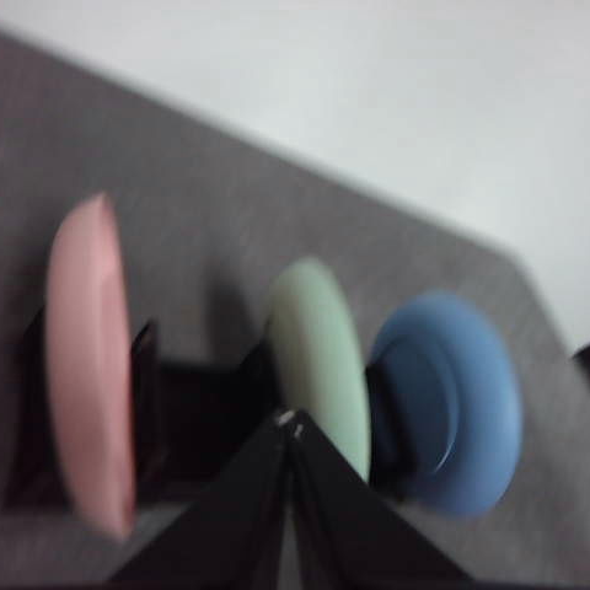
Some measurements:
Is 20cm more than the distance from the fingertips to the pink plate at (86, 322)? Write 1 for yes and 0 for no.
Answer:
1
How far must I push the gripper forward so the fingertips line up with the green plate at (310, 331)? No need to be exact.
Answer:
22cm along the approach axis.
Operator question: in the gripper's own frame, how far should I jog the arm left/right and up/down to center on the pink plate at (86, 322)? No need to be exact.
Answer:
The gripper should go 9cm left and 3cm down.
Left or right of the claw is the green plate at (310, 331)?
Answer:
Right, no doubt.
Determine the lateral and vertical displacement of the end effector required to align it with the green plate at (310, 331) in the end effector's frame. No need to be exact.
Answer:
You'd move 1cm right and 8cm down.
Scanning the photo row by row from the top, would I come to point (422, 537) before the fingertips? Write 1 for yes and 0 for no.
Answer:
0.
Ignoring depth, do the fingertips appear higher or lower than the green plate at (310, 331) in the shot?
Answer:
In the shot, the fingertips appear lower than the green plate at (310, 331).
